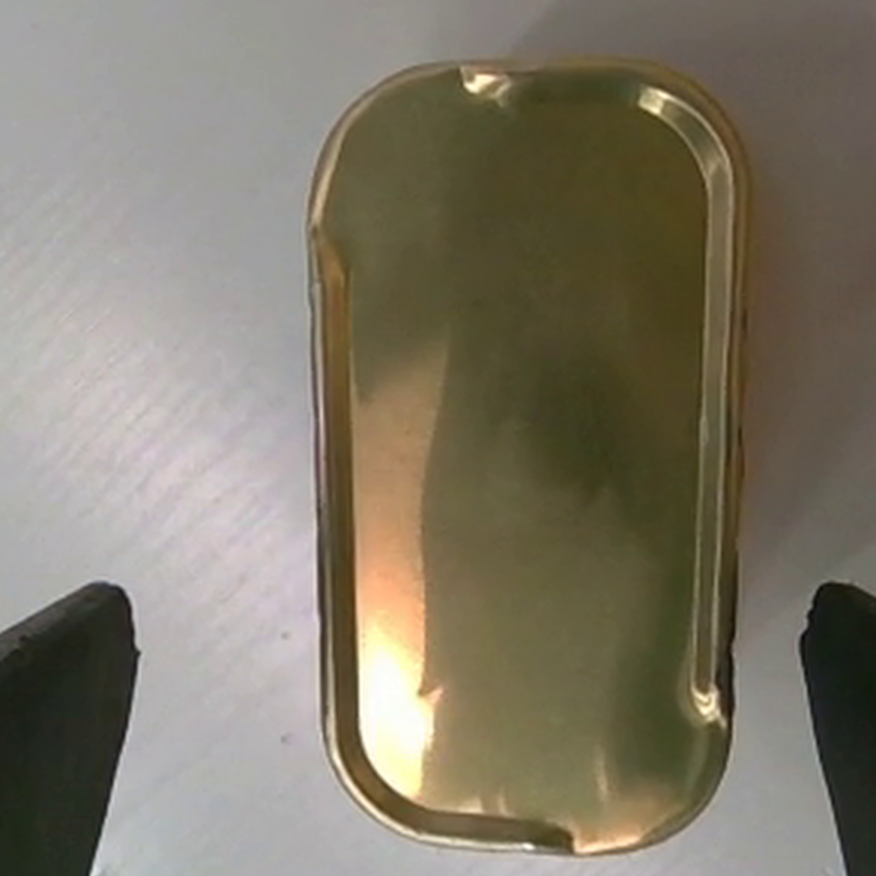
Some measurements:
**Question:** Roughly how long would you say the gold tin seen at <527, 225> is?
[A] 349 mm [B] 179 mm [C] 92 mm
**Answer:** [C] 92 mm

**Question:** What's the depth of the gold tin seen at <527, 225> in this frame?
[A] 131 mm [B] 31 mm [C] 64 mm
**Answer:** [A] 131 mm

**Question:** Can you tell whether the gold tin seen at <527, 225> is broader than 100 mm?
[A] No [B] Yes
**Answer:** [A] No

